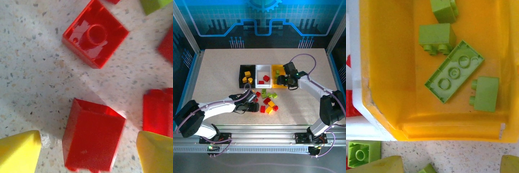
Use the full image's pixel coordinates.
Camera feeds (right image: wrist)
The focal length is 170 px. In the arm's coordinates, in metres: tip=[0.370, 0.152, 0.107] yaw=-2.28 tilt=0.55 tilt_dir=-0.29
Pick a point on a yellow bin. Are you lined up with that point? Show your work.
Yellow bin: pixel (511, 63)
Where the gripper would land: (467, 142)
Offset right in the picture ≈ 0.036 m
Offset up in the picture ≈ 0.060 m
Picture right, in the arm's axes = (cos(yaw), sin(yaw)) = (cos(-2.28), sin(-2.28)) = (-0.651, -0.759)
Picture up, in the arm's axes = (-sin(yaw), cos(yaw)) = (0.759, -0.651)
Move = offset right × picture right + offset up × picture up = 0.036 × (-0.651, -0.759) + 0.060 × (0.759, -0.651) = (0.022, -0.066) m
Goal = tip + move = (0.370, 0.152) + (0.022, -0.066) = (0.392, 0.086) m
Length of the move = √(0.022² + (-0.066)²) = 0.070 m
Lined up (within 0.02 m)? 0.070 ≥ 0.02, so no
